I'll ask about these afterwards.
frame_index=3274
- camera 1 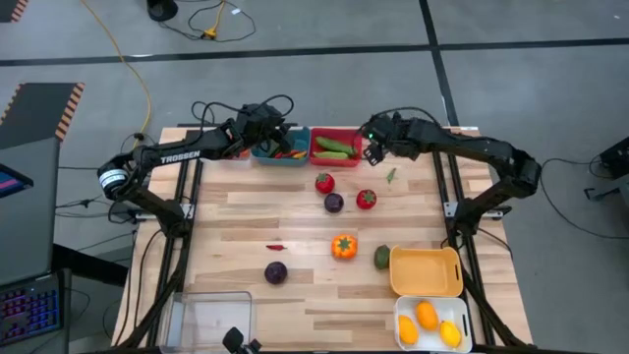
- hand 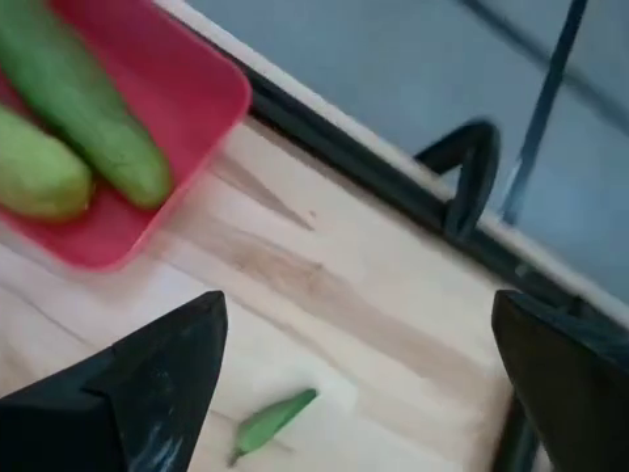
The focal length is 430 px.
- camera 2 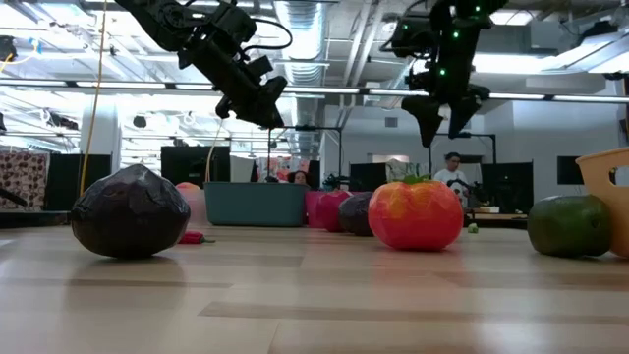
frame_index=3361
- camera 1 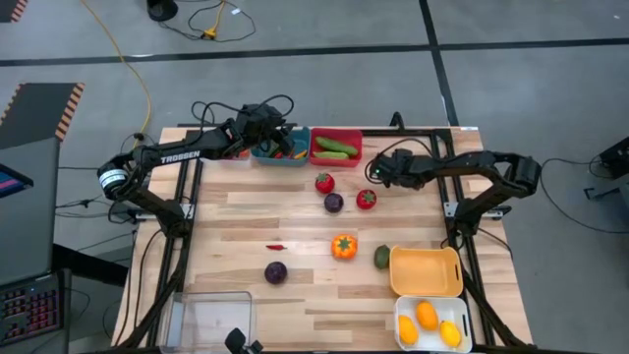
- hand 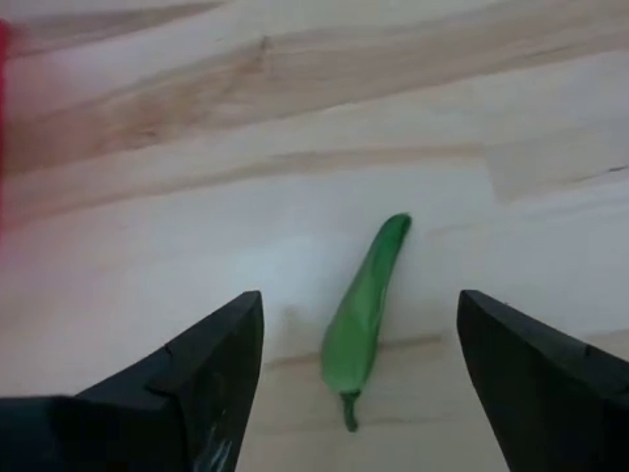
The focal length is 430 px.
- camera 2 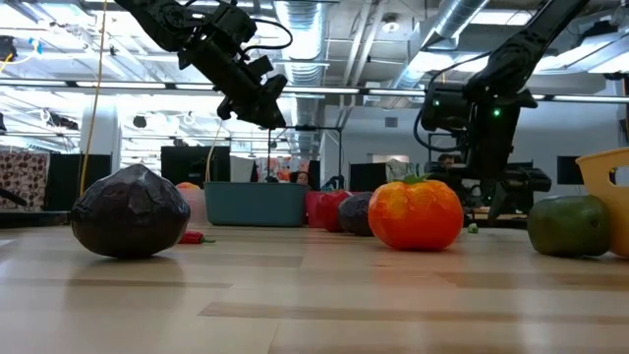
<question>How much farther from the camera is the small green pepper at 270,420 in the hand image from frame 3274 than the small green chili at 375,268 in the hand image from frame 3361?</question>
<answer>123 millimeters</answer>
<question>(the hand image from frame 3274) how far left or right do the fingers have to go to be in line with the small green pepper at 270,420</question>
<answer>left: 40 millimeters</answer>
